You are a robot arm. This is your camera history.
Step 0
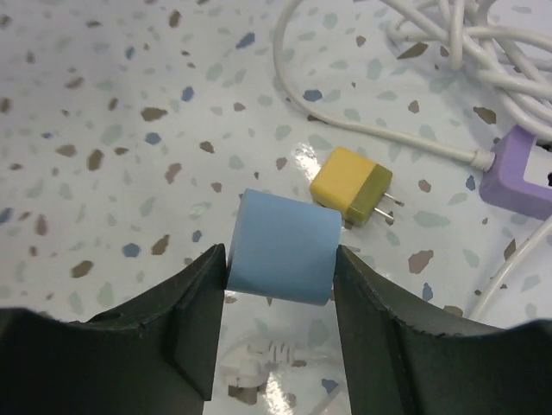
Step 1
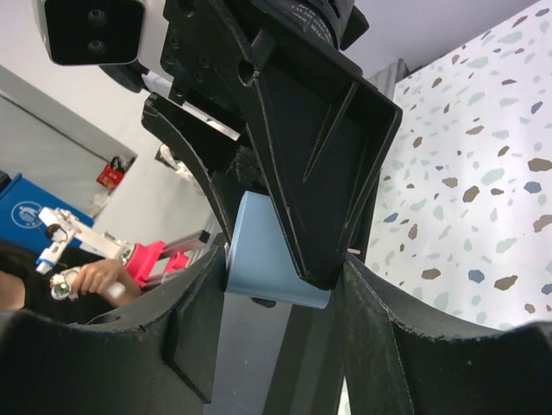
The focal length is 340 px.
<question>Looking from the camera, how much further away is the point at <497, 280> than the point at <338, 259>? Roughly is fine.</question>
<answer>about 0.17 m</answer>
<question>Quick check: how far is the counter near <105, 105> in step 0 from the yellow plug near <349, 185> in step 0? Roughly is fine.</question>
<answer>about 0.25 m</answer>
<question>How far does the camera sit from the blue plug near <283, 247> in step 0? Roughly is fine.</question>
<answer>about 0.13 m</answer>
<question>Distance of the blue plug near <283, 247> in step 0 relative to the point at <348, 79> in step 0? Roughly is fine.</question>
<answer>about 0.20 m</answer>
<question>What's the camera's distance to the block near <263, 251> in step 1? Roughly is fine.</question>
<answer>about 0.13 m</answer>
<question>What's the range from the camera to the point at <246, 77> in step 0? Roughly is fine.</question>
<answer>about 0.30 m</answer>
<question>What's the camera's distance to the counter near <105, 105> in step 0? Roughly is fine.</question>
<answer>about 0.32 m</answer>
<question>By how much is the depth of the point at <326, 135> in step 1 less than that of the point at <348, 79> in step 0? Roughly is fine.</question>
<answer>0.15 m</answer>
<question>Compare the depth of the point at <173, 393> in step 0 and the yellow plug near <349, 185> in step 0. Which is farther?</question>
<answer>the yellow plug near <349, 185> in step 0</answer>
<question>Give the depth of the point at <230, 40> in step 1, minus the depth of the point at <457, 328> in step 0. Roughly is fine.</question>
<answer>0.08 m</answer>
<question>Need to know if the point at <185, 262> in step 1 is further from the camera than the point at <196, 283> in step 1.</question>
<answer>yes</answer>
